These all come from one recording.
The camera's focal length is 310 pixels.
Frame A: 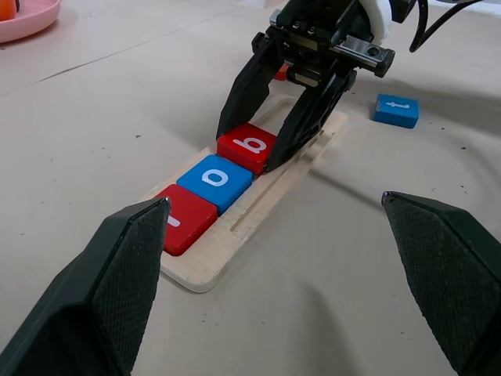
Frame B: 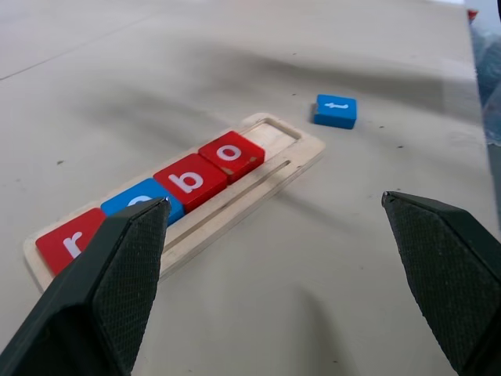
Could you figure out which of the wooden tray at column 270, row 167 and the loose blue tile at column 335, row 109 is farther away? The loose blue tile.
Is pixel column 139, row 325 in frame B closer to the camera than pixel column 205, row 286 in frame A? Yes.
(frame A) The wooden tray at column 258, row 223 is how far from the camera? 16.1 cm.
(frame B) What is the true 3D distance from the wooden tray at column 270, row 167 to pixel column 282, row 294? 8.4 cm.
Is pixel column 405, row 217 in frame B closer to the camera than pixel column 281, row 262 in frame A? Yes.
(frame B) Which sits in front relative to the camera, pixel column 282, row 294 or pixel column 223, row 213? Pixel column 282, row 294.
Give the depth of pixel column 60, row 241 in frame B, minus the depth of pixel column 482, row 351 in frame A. 7.5 cm.
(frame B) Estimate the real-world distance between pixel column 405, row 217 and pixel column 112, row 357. 8.4 cm.
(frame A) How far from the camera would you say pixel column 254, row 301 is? 13.2 cm.
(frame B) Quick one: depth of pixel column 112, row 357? 6.2 cm.
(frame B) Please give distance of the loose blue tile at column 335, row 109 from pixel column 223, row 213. 12.9 cm.
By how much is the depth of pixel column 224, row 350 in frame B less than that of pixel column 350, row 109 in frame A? 14.8 cm.
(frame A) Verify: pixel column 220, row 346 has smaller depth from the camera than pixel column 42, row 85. Yes.
